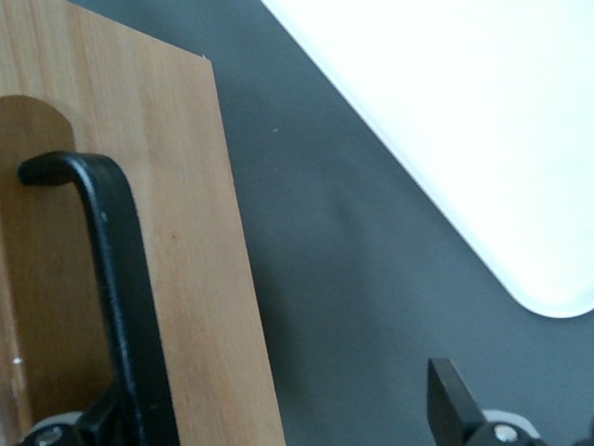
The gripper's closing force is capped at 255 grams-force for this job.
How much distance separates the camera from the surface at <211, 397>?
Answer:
Around 0.195 m.
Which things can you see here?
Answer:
A wooden panel, a handle, a smooth white object, a grey surface and gripper parts.
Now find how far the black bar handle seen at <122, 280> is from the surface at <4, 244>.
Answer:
Around 0.048 m.
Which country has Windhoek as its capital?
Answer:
Namibia
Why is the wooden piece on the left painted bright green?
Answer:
It isn't green; it's light brown wood.
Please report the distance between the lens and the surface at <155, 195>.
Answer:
Around 0.200 m.
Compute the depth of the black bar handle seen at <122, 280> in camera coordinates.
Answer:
Around 0.122 m.
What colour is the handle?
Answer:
The handle is black.
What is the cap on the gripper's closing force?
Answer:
255 grams-force
